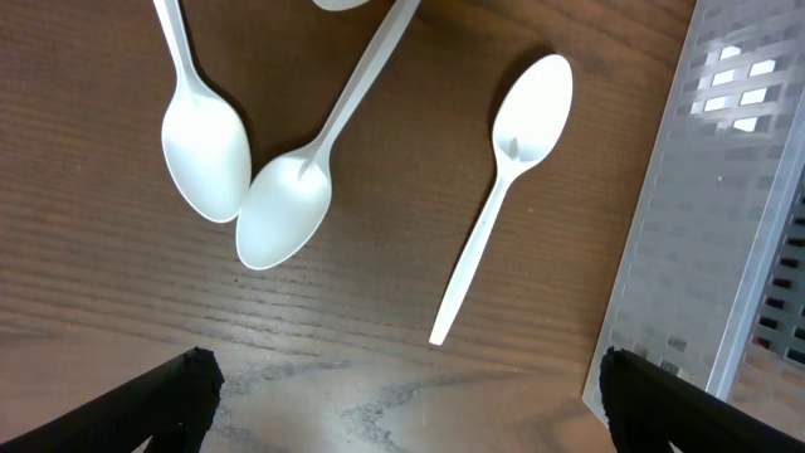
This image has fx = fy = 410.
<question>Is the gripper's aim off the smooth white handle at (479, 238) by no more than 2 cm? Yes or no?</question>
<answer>no</answer>
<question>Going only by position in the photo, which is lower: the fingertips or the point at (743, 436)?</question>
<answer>the point at (743, 436)</answer>
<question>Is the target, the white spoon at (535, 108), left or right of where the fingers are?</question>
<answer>right</answer>
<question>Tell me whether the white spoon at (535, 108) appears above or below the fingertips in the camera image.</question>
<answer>above</answer>
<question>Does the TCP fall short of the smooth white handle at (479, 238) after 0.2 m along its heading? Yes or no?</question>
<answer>no</answer>
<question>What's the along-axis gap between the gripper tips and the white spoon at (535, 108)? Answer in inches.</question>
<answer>6</answer>
